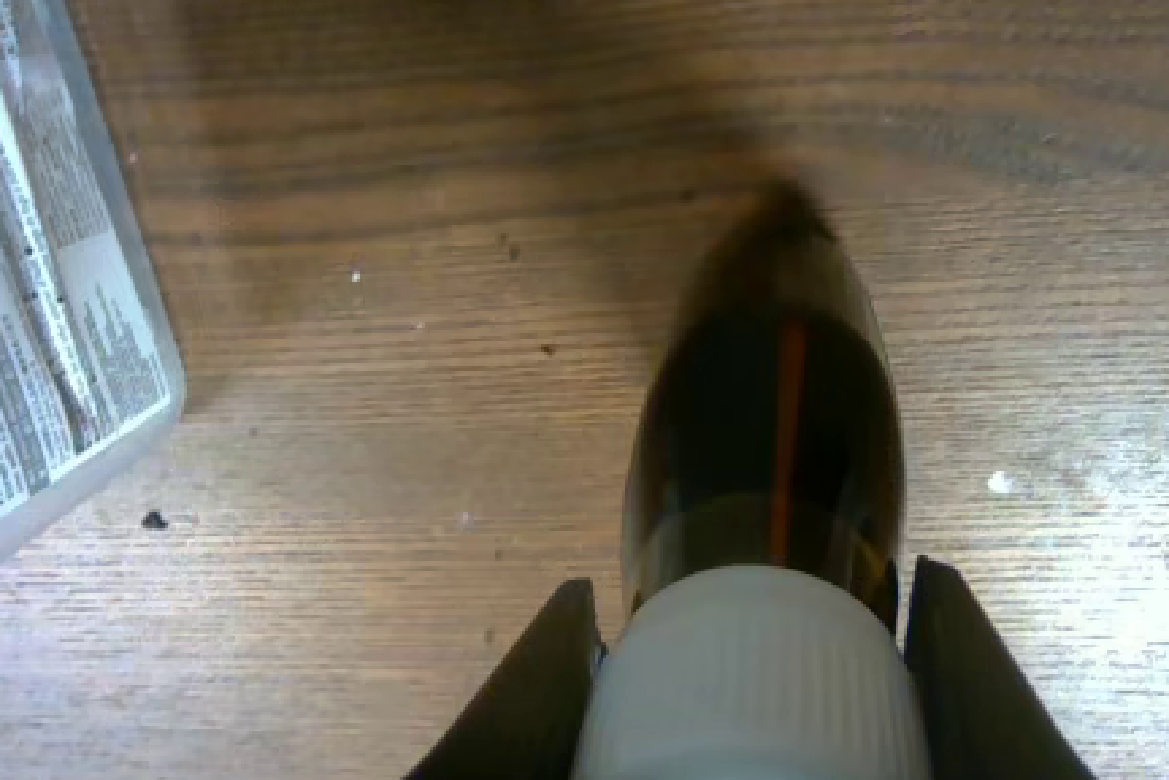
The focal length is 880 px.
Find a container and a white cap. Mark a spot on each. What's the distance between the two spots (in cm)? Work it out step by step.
Container: at (12, 348), depth ≈ 13.6 cm
White cap: at (756, 694), depth ≈ 6.6 cm
Gap in the image plane ≈ 11.5 cm
Depth gap = 13.6 - 6.6 = 7.0 cm
Total distance = √(gap in the image plane² + depth gap²) = √(11.5² + 7.0²) = 13.5 cm
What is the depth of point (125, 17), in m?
0.159
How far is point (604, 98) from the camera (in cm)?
15.6
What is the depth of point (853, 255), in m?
0.160
